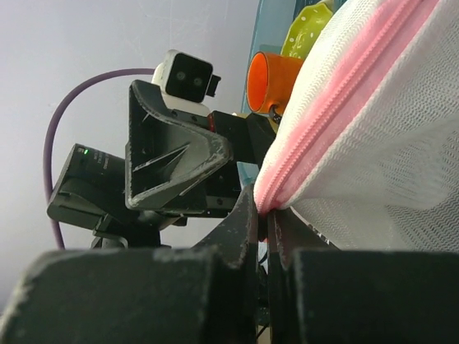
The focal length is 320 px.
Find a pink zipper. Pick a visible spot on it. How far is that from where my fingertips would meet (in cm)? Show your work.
Where the fingertips would meet: pixel (262, 192), depth: about 14.9 cm
Pink zipper: pixel (390, 30), depth: about 9.8 cm
Forward = object depth - fingertip depth = 9.8 - 14.9 = -5.1 cm
Right of the fingertips: about 4.0 cm
Down from the fingertips: about -5.6 cm
Straight-line distance = sqrt(forward^2 + right^2 + down^2) = sqrt((-5.1)^2 + 4.0^2 + (-5.6)^2) = 8.6 cm
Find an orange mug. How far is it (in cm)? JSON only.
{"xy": [273, 72], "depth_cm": 43.5}
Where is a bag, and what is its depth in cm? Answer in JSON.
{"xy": [390, 52], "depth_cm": 10.0}
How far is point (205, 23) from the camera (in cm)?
61.0
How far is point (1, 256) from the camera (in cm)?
62.8
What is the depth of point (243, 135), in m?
0.31
